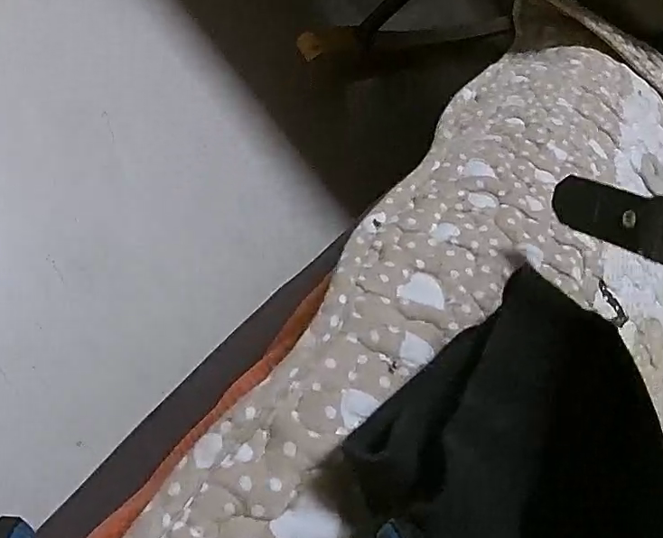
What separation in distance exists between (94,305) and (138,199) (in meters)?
0.107

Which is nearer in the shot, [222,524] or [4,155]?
[222,524]

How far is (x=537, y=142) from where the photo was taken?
28.4 cm

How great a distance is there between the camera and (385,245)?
0.211m

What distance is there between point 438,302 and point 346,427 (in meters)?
0.061

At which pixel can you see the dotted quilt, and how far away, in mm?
[237,488], 134 mm

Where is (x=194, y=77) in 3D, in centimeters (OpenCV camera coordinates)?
(-13.3, -20.6, 55.0)

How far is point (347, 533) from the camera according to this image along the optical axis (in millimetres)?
133

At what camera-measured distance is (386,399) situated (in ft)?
0.515

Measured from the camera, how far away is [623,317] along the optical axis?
0.232m

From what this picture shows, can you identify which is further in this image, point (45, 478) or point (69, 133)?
point (69, 133)

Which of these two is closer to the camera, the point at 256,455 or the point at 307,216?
the point at 256,455

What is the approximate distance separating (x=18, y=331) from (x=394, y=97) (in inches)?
24.04

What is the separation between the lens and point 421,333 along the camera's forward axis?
7.08 inches

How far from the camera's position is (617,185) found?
0.287 metres

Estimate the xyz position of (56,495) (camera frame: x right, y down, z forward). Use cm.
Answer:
(-20.9, 17.2, 36.2)

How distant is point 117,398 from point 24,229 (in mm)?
161

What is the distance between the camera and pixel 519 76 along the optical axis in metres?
0.347

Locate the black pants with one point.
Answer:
(551, 463)
